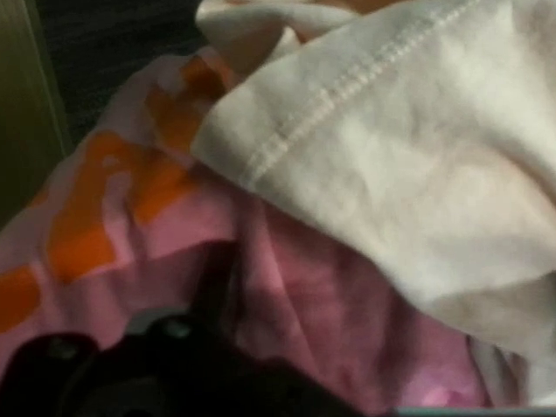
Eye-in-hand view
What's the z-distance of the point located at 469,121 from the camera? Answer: 12.7 cm
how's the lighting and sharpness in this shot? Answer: it's dim and a bit blurry, with brighter light falling on part of the scene and dark shadows elsewhere.
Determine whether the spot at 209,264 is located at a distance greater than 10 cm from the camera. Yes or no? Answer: Yes
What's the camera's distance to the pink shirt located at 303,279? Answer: 15.3 cm
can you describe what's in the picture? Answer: a close-up of rumpled cloth, with a cream piece with a stitched hem lying over a pink one with orange markings, and part of a dark gripper at the bottom.
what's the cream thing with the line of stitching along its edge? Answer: a piece of fabric, maybe a shirt
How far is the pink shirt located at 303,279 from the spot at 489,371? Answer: 5.3 cm
